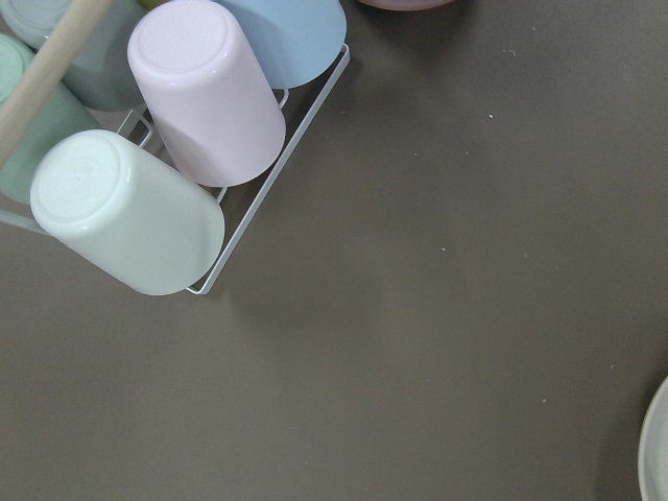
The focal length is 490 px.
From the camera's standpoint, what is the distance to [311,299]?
1.206 ft

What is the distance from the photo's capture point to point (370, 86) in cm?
38.6

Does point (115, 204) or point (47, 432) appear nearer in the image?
point (115, 204)

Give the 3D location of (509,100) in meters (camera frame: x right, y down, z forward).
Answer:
(0.135, -0.118, 0.375)

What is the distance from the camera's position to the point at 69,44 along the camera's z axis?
0.738 feet

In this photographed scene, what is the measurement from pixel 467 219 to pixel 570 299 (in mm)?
93

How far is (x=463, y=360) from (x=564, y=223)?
0.411 ft

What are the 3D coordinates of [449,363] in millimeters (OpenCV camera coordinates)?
(83, 80, 352)

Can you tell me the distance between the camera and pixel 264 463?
1.160 ft

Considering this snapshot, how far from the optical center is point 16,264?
0.392 m

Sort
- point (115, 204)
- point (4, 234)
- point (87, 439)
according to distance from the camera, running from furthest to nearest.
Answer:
point (4, 234) → point (87, 439) → point (115, 204)

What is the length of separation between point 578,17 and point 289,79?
9.66 inches

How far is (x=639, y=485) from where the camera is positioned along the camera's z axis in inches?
12.99

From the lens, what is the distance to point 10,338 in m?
0.384

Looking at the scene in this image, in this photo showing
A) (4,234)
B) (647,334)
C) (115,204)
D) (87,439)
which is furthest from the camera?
(4,234)

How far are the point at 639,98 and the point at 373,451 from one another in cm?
33.0

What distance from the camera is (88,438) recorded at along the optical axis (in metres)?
0.368

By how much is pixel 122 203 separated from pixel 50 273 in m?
0.212

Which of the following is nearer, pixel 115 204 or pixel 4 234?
pixel 115 204

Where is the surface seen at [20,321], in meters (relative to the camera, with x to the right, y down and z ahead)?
(-0.250, 0.055, 0.385)

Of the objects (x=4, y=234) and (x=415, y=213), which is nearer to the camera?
(x=415, y=213)

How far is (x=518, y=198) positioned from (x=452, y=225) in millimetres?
53

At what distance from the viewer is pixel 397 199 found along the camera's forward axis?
0.372 meters
